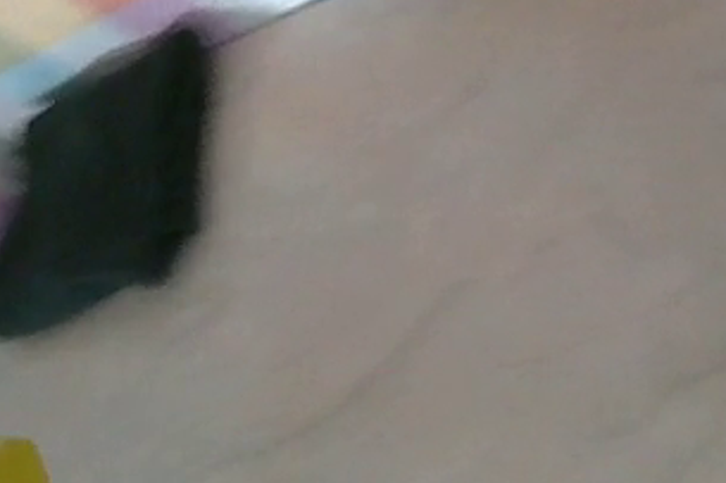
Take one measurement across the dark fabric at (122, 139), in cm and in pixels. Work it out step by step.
Real size ≈ 22.9 cm
Endpoints: (68, 317), (153, 42)
Size in pixels = √((153 - 68)² + (317 - 42)²) = 288 px
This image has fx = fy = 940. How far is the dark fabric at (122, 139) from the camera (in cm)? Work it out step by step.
Depth = focal length · real size / size in pixels = 940 · 22.9 / 288 = 74.7 cm
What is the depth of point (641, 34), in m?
0.543
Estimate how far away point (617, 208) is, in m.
0.497
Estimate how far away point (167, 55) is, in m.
0.748
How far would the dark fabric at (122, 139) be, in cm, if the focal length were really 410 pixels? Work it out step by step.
Depth = focal length · real size / size in pixels = 410 · 22.9 / 288 = 32.6 cm
